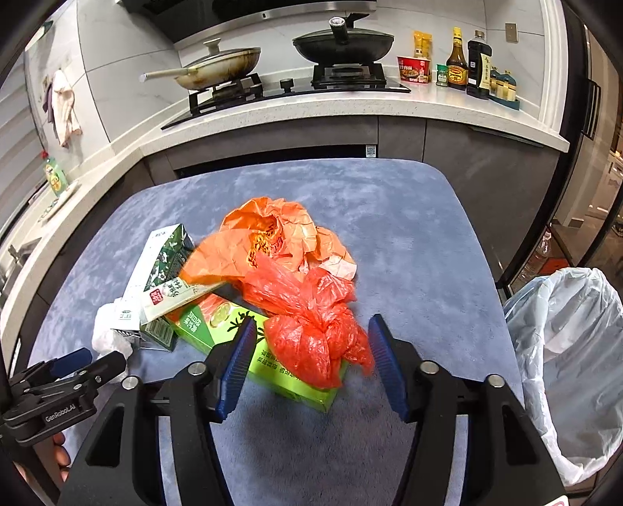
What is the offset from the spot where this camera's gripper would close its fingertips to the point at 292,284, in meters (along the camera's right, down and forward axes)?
(-0.013, -0.023, 0.011)

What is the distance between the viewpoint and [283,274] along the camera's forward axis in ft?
0.483

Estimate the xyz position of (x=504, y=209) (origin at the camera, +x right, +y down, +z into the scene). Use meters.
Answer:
(0.616, -0.170, 0.582)

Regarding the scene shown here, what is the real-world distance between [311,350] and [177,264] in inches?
6.35

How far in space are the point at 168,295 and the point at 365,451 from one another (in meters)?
0.175

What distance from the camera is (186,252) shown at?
0.219 metres

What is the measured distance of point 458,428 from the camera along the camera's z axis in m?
0.109

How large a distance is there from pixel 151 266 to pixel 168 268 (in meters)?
0.017

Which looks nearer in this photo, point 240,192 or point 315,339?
point 315,339

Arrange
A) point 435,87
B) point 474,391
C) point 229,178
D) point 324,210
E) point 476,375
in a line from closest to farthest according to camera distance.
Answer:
point 474,391, point 476,375, point 324,210, point 229,178, point 435,87

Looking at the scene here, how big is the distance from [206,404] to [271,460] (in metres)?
0.097

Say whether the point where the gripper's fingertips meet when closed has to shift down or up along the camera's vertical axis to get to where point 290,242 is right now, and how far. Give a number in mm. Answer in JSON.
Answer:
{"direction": "up", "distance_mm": 52}

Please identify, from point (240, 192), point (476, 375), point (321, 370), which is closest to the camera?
point (321, 370)

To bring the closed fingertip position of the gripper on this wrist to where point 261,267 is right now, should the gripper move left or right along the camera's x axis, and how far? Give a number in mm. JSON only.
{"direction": "left", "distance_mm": 34}

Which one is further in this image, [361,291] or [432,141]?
[432,141]

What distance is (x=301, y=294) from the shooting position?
0.433 feet

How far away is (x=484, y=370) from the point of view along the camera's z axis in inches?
5.14

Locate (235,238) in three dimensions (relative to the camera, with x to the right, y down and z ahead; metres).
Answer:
(-0.057, -0.018, 0.171)

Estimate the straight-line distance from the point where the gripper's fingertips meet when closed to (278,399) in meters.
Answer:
0.064

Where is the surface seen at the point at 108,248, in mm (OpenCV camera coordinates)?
(-363, -23, 313)

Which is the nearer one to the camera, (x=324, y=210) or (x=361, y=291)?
(x=361, y=291)

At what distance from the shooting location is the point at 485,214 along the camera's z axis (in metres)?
0.614

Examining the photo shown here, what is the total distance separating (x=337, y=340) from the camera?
0.365 feet

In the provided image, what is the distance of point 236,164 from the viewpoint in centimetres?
59.2

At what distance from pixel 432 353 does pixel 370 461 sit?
87 mm

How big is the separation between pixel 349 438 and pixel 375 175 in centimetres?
30.8

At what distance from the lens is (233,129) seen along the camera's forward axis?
505 mm
